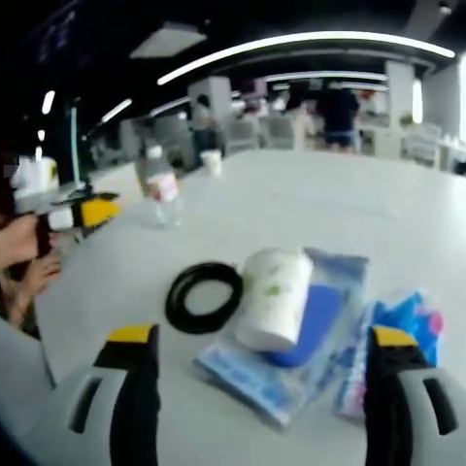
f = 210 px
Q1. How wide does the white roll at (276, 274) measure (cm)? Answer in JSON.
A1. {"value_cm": 5.4}

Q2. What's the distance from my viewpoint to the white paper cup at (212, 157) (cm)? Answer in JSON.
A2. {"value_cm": 69.7}

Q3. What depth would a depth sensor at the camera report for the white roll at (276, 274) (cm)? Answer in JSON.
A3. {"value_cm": 17.4}

